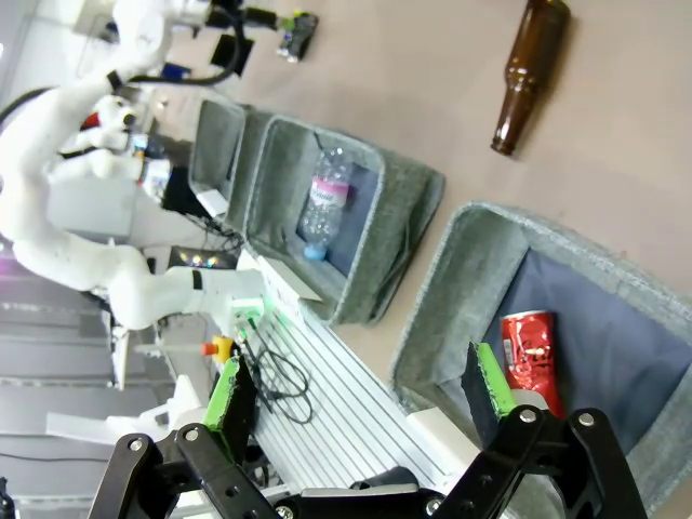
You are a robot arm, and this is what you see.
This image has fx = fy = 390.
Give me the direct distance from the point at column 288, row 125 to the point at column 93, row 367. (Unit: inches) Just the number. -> 163.3
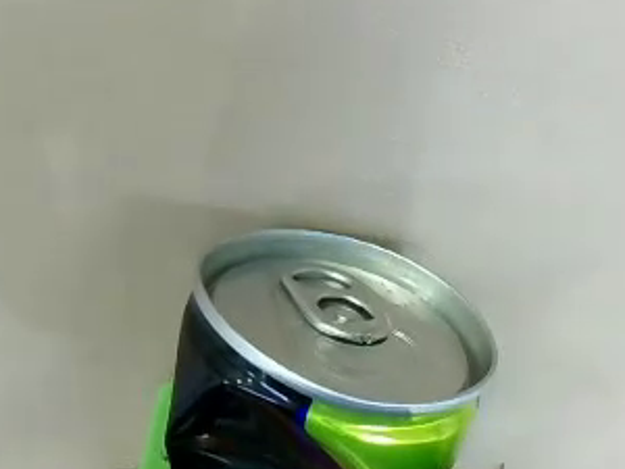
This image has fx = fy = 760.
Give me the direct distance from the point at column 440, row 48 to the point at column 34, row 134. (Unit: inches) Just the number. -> 3.0
